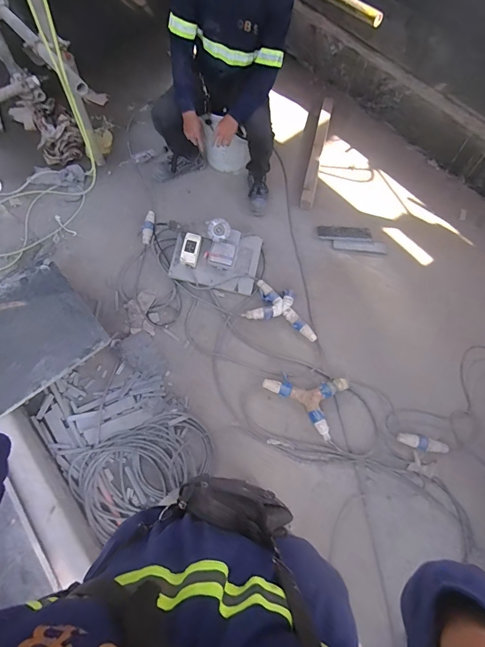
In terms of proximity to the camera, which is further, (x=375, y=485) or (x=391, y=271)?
(x=391, y=271)

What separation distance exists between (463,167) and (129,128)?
1.90m

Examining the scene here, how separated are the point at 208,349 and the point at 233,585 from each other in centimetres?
125.8

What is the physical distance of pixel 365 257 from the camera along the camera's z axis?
1.80 meters

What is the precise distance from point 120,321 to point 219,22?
4.158 ft

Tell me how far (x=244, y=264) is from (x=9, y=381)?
104.8 cm

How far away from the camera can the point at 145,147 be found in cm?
199.1

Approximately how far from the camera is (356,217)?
1890mm

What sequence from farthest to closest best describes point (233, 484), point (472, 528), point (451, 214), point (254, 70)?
point (451, 214)
point (254, 70)
point (472, 528)
point (233, 484)

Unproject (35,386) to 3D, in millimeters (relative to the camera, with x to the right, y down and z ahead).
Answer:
(-736, 223, 1263)

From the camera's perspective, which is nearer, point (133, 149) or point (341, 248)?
point (341, 248)

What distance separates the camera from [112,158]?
1967 millimetres

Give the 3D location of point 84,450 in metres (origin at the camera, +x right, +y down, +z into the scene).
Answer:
(-0.607, 0.488, 1.362)

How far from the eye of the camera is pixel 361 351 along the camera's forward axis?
160.3cm

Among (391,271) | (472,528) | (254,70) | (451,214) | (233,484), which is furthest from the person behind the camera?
(451,214)

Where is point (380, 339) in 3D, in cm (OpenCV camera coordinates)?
(63.0, 7.4, 162.6)

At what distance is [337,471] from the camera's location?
1.38 metres

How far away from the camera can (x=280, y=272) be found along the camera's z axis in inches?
67.03

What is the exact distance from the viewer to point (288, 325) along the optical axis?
5.231 feet

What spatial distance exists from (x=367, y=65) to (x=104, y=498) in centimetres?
255.5

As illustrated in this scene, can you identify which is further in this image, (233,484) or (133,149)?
(133,149)

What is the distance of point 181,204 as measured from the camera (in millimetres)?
1869

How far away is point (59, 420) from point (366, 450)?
1213 mm
